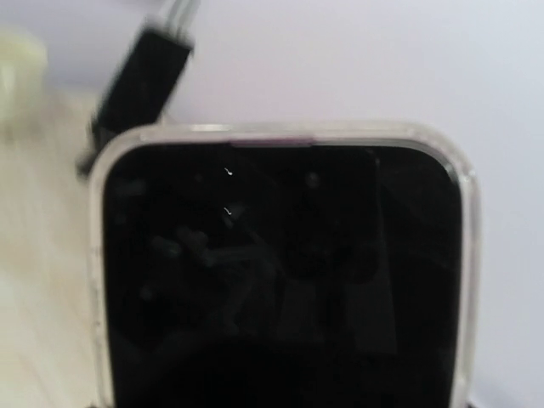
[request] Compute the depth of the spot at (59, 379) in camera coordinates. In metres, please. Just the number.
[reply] 0.271
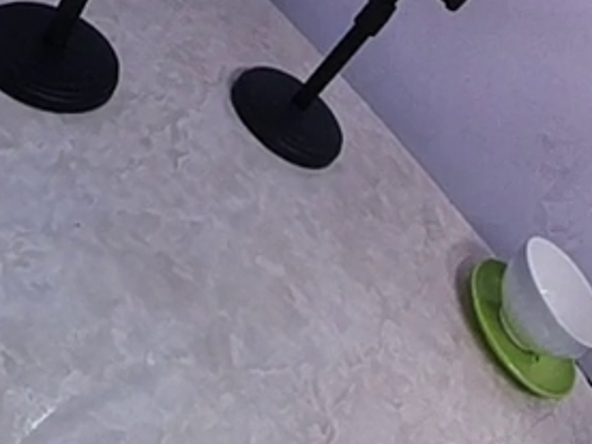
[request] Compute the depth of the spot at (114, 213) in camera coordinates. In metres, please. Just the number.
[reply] 0.482
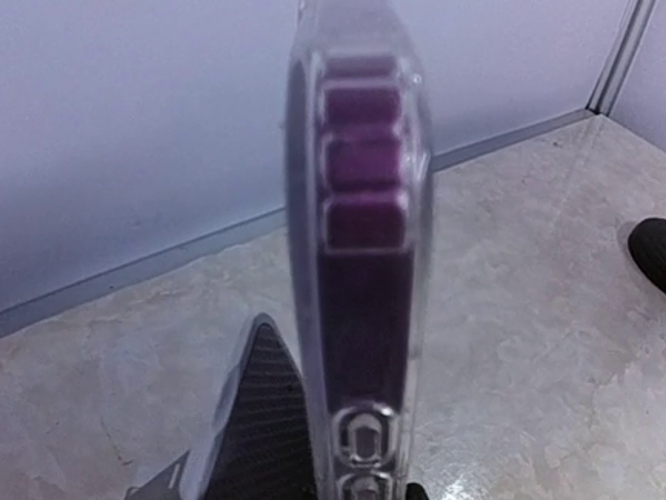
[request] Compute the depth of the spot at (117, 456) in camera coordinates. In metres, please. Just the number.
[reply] 0.209
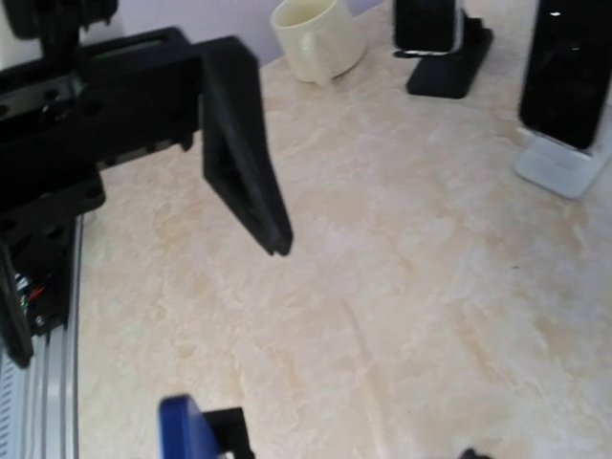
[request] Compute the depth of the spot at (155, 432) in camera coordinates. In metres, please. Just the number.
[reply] 0.407
